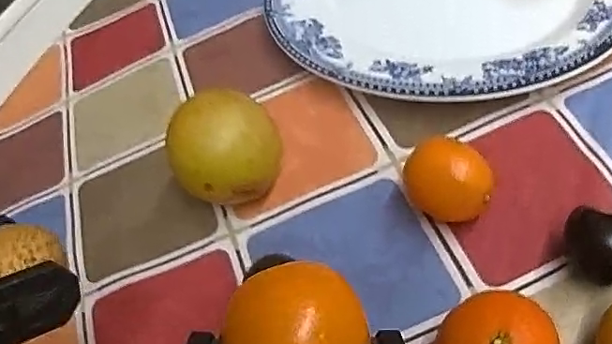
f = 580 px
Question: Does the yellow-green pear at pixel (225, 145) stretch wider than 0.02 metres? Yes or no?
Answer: yes

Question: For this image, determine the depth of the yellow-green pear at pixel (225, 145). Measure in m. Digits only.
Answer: 0.224

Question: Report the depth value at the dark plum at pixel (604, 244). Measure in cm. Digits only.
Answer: 17.2

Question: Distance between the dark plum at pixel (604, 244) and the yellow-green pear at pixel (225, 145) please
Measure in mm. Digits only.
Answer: 144

